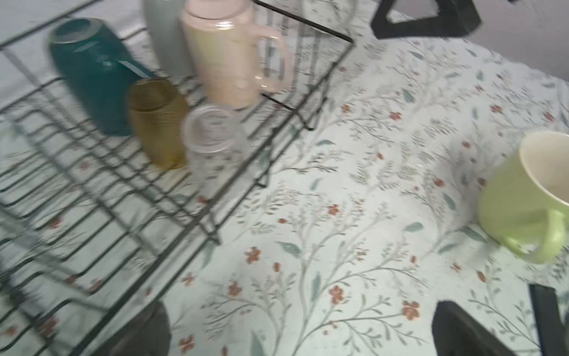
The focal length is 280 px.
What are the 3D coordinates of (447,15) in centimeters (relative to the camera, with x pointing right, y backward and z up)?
(10.7, -16.7, 10.0)

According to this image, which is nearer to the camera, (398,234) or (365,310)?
(365,310)

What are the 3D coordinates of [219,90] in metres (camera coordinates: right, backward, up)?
(-0.084, -0.369, 0.108)

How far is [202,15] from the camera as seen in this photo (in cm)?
30.7

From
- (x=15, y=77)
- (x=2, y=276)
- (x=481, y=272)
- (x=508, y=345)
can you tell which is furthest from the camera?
(x=15, y=77)

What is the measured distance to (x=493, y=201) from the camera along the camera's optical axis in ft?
0.921

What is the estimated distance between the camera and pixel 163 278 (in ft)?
1.003

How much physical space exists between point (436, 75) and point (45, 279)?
56.8 cm

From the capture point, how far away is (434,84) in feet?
1.397

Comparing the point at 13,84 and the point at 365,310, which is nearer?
the point at 365,310

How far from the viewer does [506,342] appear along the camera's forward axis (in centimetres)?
25.1

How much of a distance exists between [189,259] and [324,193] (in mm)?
162

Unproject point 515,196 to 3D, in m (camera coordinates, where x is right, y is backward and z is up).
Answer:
(0.222, -0.251, -0.017)

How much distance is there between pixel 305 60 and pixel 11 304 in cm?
45.6

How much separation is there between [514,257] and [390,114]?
22.2cm

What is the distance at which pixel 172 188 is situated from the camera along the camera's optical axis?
35.6 cm

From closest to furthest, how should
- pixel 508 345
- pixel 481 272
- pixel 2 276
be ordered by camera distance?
pixel 508 345, pixel 481 272, pixel 2 276

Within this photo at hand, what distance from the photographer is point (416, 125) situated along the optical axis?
1.262 ft

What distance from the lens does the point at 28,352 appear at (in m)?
0.282

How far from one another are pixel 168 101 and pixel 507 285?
39.1 centimetres

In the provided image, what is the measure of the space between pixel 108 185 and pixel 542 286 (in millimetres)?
492

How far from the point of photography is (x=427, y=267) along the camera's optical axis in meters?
0.288

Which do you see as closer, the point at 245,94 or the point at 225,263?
the point at 225,263
